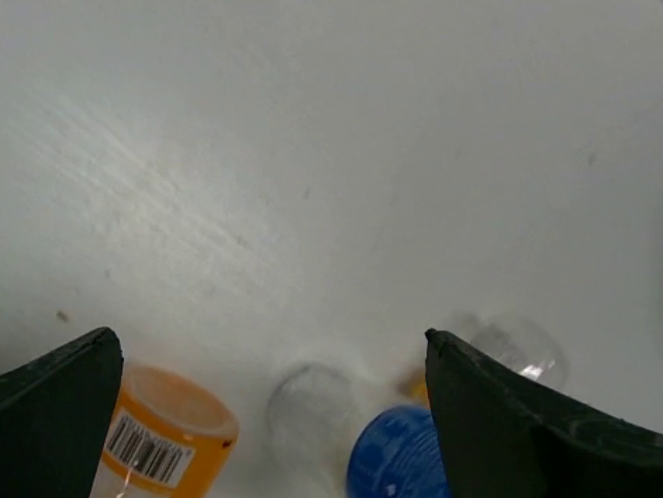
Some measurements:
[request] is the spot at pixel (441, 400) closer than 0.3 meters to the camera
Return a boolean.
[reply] True
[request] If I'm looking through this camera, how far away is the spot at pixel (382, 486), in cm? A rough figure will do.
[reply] 21 centimeters or so.
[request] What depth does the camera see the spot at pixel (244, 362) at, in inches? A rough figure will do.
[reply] The depth is 12 inches.
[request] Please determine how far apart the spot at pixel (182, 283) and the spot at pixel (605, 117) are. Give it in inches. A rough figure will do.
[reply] Close to 15 inches.
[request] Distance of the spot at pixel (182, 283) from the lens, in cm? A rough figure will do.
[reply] The spot at pixel (182, 283) sits about 29 centimeters away.
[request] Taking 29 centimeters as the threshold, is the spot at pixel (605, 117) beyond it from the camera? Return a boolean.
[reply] True
